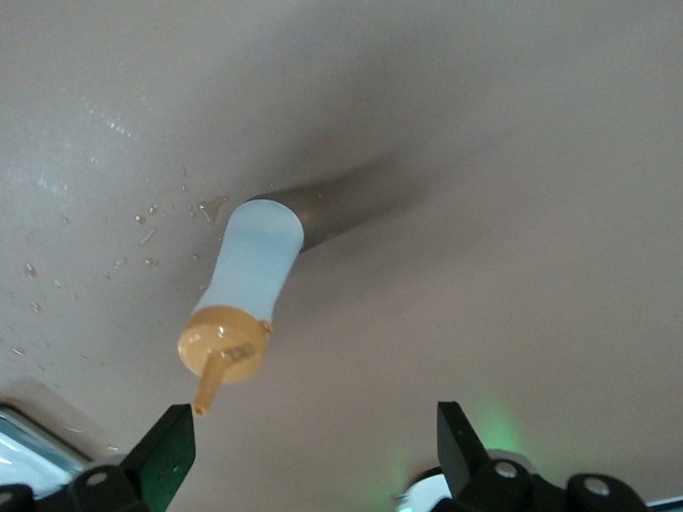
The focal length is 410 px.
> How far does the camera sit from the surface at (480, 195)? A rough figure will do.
36 centimeters
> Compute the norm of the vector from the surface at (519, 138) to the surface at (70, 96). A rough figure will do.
36 centimeters
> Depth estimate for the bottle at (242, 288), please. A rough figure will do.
28 centimeters
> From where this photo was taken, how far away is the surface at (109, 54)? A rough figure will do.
31 centimeters
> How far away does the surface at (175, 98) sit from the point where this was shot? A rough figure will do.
33 centimeters
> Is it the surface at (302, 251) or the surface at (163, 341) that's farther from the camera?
the surface at (163, 341)
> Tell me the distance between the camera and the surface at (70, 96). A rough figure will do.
33 centimeters
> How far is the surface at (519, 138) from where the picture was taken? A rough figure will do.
33 centimeters
